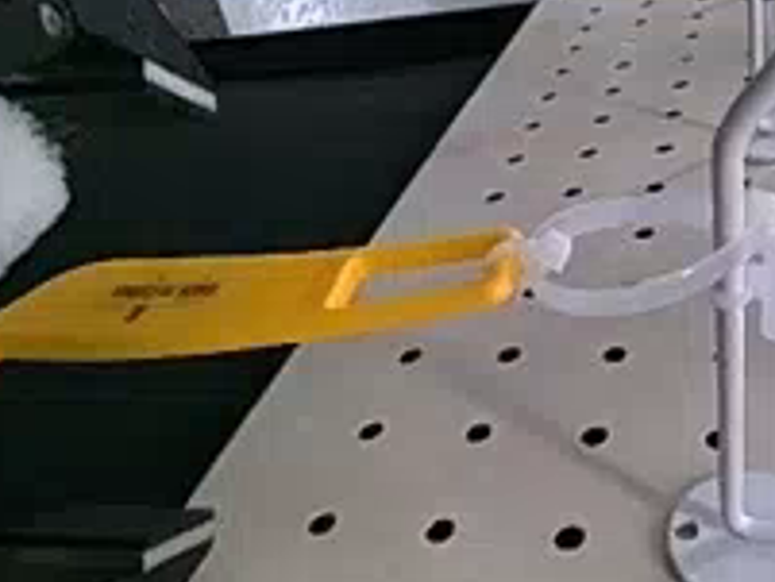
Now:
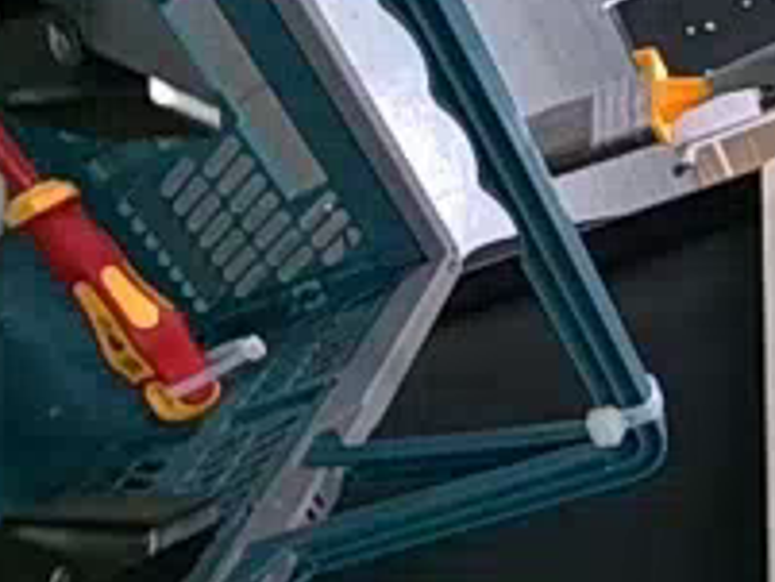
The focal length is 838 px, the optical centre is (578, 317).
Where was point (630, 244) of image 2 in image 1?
[396, 45]
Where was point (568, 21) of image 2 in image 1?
out of view
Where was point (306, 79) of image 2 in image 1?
out of view
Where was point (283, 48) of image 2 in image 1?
out of view
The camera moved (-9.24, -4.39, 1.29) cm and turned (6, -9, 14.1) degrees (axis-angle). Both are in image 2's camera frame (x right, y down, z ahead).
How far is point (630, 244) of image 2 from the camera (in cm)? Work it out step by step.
Same point in image 1: (396, 45)
Lens distortion: small
With the camera's turn undone = (396, 45) rotated by (-6, 9, -14.1) degrees = (485, 178)
Shift in x = 485 − 630 = -145 px
Pixels from centre = 485 − 578 = -93 px
Depth = (focal length × move right − pixels from centre × move ahead) / shift = (838 × (-9.24) − (-93) × 1.29) / (-145) = (-7743.12 − (-119.97)) / (-145) = -7623.15 / (-145) = 52.6 cm
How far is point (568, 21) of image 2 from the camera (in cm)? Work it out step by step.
Same point in image 1: out of view, so can't triangulate
Depth by eye ≈ 411.5 cm
